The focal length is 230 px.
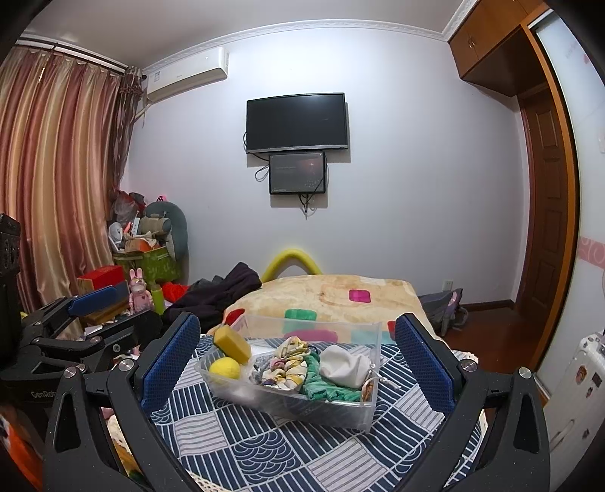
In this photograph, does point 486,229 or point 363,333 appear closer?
point 363,333

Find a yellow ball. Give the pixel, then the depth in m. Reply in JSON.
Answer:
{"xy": [224, 370], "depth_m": 0.295}

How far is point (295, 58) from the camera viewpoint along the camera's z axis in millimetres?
1395

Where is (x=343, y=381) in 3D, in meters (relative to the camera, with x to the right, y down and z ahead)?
(0.059, 0.159, 0.251)

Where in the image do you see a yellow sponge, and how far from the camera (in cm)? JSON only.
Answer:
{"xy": [231, 343], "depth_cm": 33.0}

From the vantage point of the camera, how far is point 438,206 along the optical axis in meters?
1.502

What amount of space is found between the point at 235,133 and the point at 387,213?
51.32 inches

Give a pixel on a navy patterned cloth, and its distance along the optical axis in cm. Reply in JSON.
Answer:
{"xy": [265, 447], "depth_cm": 22.2}

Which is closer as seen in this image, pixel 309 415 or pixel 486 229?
pixel 309 415

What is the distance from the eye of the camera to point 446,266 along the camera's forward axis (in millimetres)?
1591

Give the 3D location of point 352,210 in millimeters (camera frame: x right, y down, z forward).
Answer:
(401, -294, 1618)

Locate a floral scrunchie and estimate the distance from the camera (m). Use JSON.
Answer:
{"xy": [289, 363], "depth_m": 0.273}

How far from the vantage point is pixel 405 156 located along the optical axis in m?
1.465

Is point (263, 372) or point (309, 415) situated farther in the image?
point (263, 372)

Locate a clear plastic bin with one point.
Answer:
[287,407]

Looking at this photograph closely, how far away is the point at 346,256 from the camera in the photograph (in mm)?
1699

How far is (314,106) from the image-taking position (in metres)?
1.419

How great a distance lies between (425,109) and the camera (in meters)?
1.341

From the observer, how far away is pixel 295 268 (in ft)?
5.797

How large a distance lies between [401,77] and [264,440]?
6.941ft

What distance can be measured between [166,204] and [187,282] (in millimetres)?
728

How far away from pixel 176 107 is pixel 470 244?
109.76 inches

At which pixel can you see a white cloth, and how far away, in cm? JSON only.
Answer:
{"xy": [344, 365], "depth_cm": 26.1}
